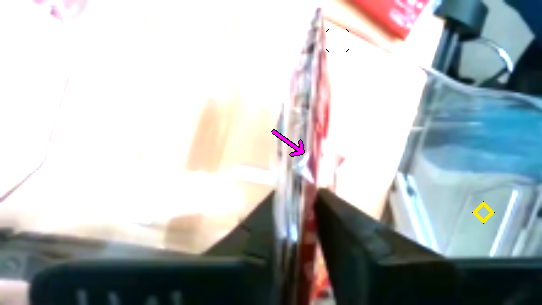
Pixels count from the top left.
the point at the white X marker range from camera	9 inches
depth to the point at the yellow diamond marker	7 inches
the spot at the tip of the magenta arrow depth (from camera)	4 inches
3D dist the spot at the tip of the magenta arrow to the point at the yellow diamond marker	6 inches
